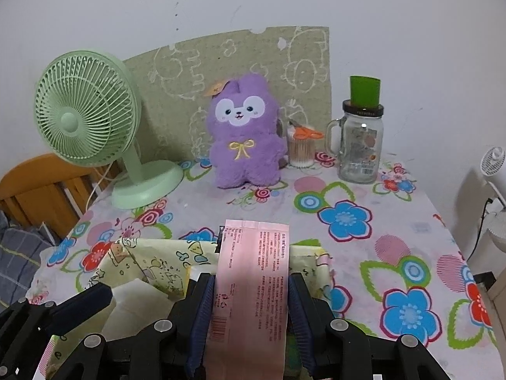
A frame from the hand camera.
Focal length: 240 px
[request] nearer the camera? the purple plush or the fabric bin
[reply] fabric bin
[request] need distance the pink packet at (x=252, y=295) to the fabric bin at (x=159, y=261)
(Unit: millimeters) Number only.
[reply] 128
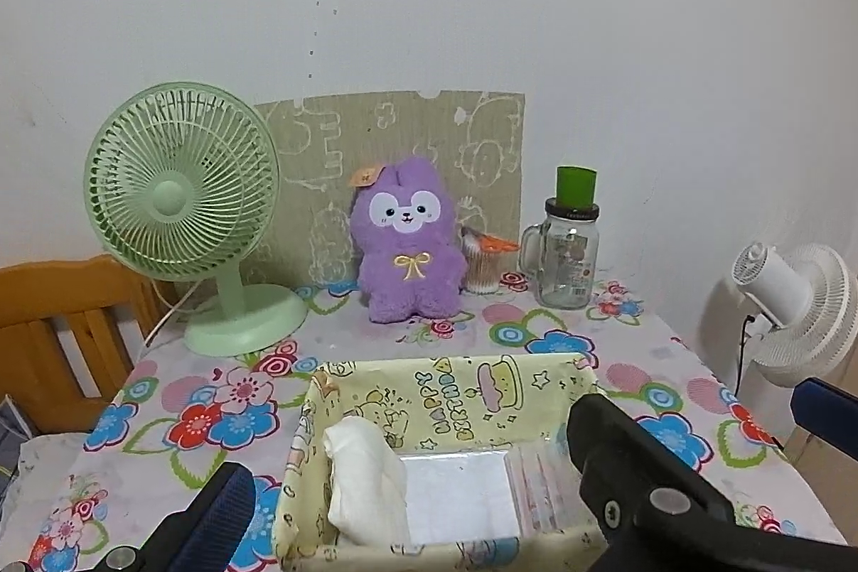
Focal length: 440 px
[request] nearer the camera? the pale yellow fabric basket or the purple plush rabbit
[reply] pale yellow fabric basket
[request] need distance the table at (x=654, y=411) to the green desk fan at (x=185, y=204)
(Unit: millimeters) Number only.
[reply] 500
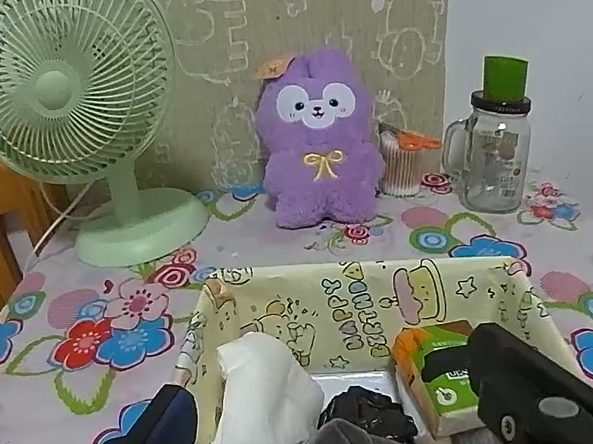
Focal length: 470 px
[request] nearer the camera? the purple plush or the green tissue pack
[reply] green tissue pack
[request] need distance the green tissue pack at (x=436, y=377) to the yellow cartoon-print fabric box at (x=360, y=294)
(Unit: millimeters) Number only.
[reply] 73
